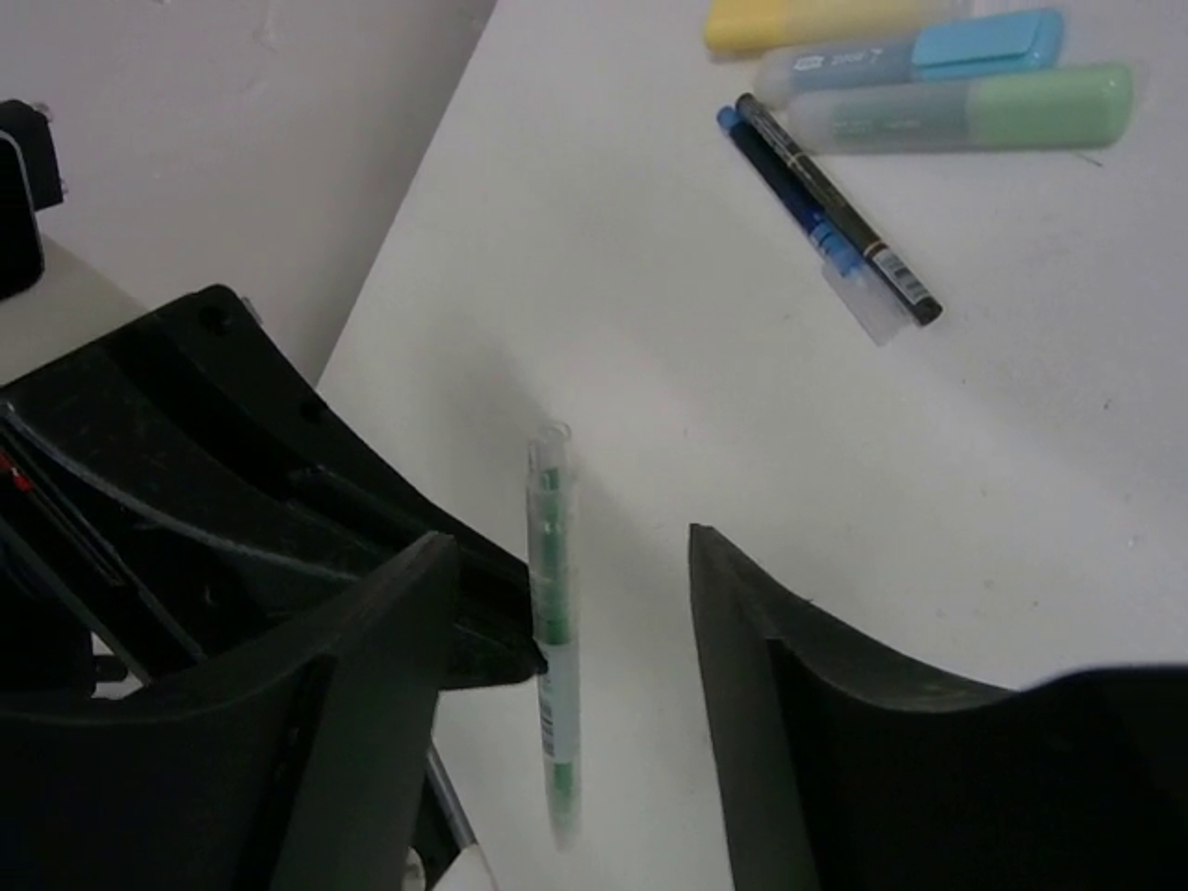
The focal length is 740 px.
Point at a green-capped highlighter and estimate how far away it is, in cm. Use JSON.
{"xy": [1079, 106], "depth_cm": 22.3}
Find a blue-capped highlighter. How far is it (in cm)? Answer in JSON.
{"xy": [1012, 41], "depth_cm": 23.8}
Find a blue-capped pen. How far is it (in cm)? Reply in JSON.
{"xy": [847, 273], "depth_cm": 28.5}
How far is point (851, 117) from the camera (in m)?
0.28
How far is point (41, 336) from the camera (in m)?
0.17
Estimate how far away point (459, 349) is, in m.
0.47
